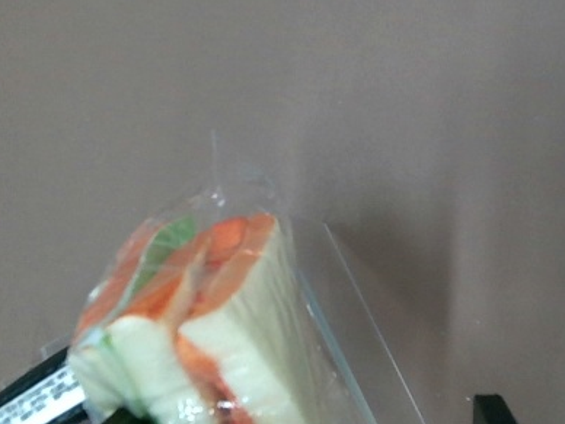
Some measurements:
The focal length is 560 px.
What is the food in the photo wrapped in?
Clear plastic packaging
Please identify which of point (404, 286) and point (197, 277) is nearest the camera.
Point (197, 277), it seems.
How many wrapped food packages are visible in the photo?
One
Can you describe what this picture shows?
A sandwich with white and orange-brown bread and a bit of green sits in clear plastic packaging against a plain grayish-brown surface.
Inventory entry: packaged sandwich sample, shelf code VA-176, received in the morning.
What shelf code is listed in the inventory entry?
VA-176
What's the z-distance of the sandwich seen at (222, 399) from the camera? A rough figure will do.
Close to 0.13m.
